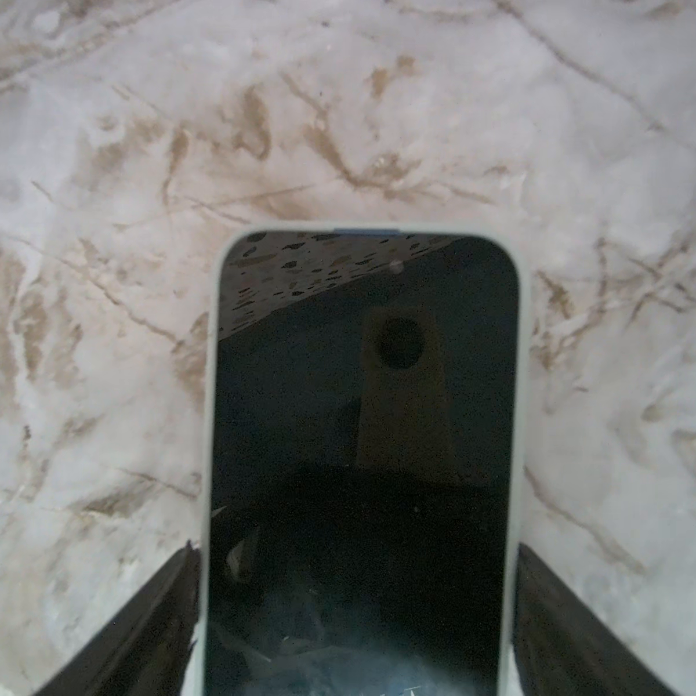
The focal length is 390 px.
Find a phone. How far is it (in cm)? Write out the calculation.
Position in the image: (367, 354)
Edge pixels: (208, 455), (513, 473)
Apparent size = √((513 - 208)² + (473 - 455)²) = 306 px
Physical size ≈ 7.3 cm
Distance = focal length × physical size / apparent size = 390 × 7.3 / 306 = 9.3 cm
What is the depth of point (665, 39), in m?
0.095
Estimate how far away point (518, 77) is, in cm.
9.8
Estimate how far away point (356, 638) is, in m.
0.093
